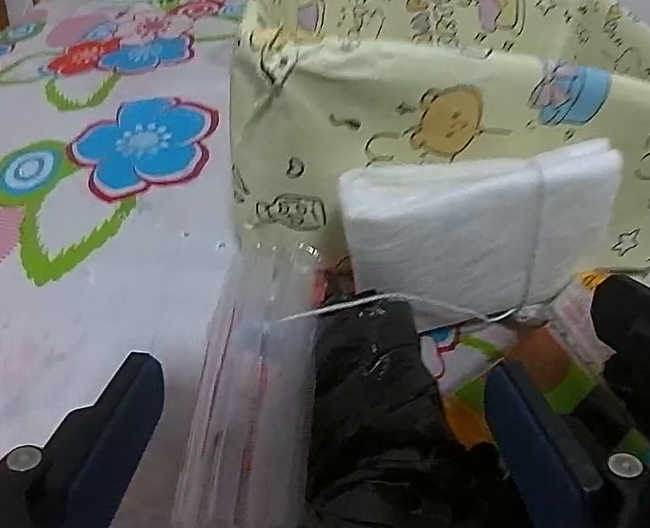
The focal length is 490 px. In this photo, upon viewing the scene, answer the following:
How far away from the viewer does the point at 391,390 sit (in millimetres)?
125

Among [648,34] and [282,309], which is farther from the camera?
[648,34]

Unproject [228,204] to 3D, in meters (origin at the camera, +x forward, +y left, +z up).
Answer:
(0.224, 0.045, 0.027)

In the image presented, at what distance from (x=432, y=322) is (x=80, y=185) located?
0.181 m

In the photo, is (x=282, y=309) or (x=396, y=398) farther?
(x=282, y=309)

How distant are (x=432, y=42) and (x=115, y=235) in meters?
0.203

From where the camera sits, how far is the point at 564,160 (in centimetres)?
13.0

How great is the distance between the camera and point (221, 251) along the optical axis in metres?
0.205

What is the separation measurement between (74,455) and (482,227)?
12.0 cm

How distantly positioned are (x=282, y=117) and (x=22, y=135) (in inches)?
8.34

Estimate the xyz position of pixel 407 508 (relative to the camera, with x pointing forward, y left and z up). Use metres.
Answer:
(0.102, -0.019, -0.056)

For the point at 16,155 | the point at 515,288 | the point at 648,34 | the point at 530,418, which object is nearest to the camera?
the point at 530,418

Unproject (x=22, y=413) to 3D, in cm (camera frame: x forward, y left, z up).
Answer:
(14.6, 10.7, -5.5)

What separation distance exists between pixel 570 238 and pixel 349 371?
0.273 ft

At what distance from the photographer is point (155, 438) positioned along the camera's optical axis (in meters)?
0.148

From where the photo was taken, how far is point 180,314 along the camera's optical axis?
0.598 ft

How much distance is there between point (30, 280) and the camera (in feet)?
0.606

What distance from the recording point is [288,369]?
13.8 cm

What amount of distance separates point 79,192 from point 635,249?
0.875 feet

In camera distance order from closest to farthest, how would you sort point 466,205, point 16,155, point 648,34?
point 466,205
point 648,34
point 16,155

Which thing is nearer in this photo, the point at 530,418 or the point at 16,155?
the point at 530,418

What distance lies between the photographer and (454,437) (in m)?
0.122

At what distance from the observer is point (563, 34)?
257mm
